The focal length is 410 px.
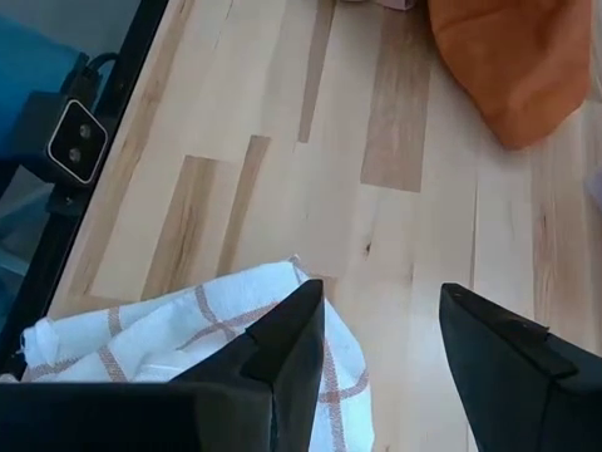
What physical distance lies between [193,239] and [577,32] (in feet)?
1.03

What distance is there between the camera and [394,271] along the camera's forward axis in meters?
0.28

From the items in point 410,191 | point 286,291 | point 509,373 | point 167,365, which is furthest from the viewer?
point 410,191

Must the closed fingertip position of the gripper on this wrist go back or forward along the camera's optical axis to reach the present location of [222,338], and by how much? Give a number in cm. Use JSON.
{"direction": "forward", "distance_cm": 13.7}

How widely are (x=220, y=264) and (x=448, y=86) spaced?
0.780 ft

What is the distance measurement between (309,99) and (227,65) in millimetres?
74

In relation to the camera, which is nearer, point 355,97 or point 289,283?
point 289,283

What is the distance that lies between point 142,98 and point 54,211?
107mm

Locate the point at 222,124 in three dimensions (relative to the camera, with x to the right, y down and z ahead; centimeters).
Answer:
(-6.0, -7.9, 32.4)

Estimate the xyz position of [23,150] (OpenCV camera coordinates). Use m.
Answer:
(-0.163, -0.045, 0.256)

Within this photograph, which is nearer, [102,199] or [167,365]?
[167,365]

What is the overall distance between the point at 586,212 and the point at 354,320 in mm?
203

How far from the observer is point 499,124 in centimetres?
30.2

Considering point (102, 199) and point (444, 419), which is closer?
point (444, 419)

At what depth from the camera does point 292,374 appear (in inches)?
2.63

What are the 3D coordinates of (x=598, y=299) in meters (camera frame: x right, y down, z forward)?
(0.216, 0.053, 0.270)

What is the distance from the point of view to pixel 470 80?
1.028ft

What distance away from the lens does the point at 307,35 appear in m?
0.35

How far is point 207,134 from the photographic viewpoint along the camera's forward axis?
32.1 centimetres

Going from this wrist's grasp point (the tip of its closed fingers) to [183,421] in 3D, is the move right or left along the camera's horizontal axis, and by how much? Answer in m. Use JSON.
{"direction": "left", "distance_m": 0.032}

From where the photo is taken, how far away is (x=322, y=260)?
28.5 cm

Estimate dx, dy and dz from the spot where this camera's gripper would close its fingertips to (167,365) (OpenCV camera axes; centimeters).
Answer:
(-8.6, 4.8, 9.3)

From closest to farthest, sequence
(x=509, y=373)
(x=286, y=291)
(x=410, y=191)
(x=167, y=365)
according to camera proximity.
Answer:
(x=509, y=373)
(x=167, y=365)
(x=286, y=291)
(x=410, y=191)

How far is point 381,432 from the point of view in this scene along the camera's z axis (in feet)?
0.81

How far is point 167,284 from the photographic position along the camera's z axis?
0.28 meters

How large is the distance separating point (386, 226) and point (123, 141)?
208 millimetres

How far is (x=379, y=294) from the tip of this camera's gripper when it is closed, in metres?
0.17
